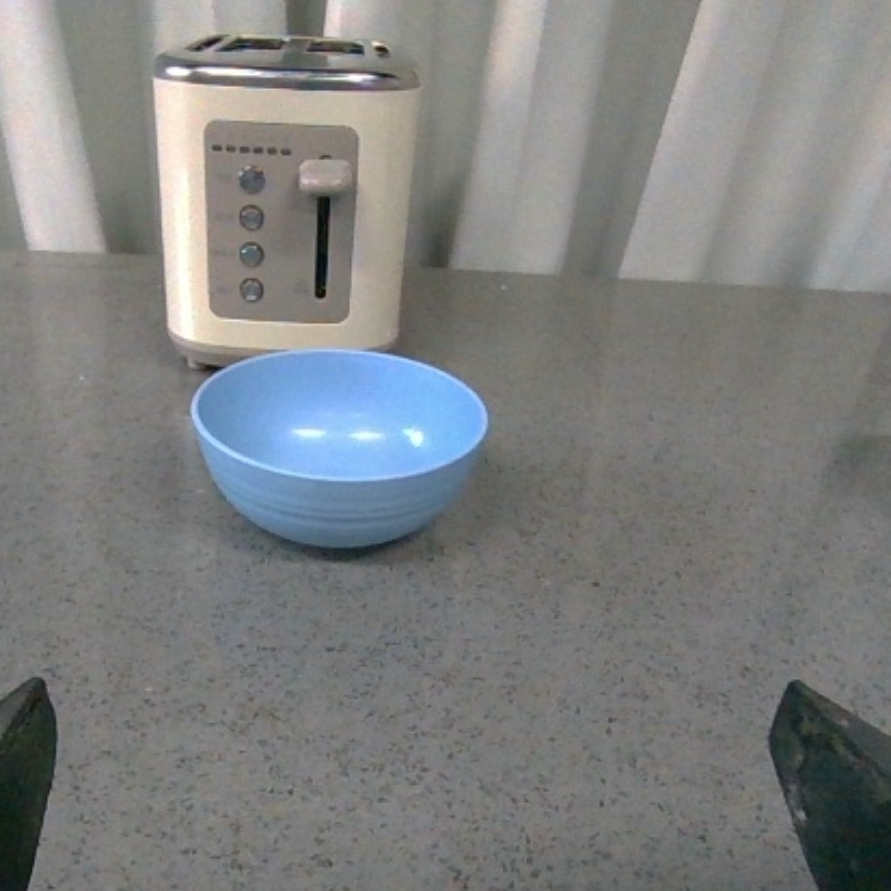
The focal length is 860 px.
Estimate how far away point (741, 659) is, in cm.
34.4
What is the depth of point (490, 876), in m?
0.256
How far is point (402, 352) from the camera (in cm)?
61.5
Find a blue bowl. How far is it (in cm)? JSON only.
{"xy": [341, 443], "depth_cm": 45.4}
